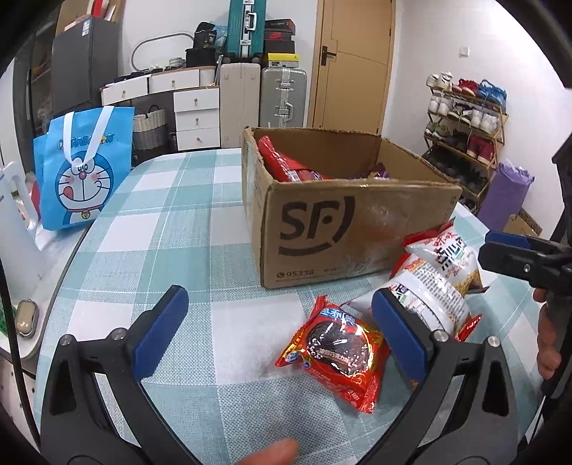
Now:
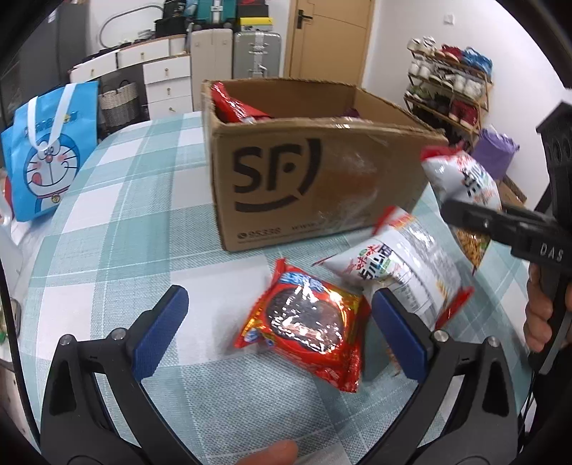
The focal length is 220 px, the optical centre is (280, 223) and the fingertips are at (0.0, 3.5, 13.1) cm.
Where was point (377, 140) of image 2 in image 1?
[401, 195]
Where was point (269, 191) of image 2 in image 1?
[309, 239]
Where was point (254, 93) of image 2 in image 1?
[292, 144]
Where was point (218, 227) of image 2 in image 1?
[260, 266]
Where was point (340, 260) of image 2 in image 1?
[364, 300]
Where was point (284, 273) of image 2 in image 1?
[324, 308]
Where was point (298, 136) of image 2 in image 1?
[337, 194]
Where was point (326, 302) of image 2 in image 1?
[355, 335]
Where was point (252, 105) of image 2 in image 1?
[292, 157]
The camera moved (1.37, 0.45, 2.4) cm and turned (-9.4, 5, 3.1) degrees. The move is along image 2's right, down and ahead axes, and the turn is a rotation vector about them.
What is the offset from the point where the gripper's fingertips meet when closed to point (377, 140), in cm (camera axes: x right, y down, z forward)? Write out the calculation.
Match in image 1: (401, 195)
Lens distortion: too large to triangulate
Depth ~ 13.0 cm
Right of the camera ~ 6.6 cm
Down from the camera ~ -5.6 cm
From the fingertips = (right, down, depth) - fingertips = (6.6, -5.6, 13.0) - (0.0, 3.5, 13.1) = (6.6, -9.1, -0.1) cm
Between the fingers? no
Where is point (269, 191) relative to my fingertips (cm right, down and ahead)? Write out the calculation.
Match in image 1: (309, 239)
Lens distortion: small
With the camera's turn undone = (309, 239) rotated by (9.4, -5, -3.1) degrees = (289, 202)
Disparity in x = 289 - 269 = 20 px
Pixels from centre = 289 - 280 = 9 px
Depth = (focal length * move right - pixels from centre * move ahead) / disparity = (220 * 1.37 - 9 * 2.4) / 20 = (301.4 - 21.6) / 20 = 279.8 / 20 = 14.0 cm
Right of the camera = (x - centre x) * depth / focal length = (269 - 280) * 14.0 / 220 = -0.7 cm
Down from the camera = (y - centre y) * depth / focal length = (191 - 223) * 14.0 / 220 = -2.0 cm
From the fingertips = (right, down, depth) - fingertips = (-0.7, -2.0, 14.0) - (0.0, 3.5, 13.1) = (-0.7, -5.5, 0.9) cm
Between the fingers? no
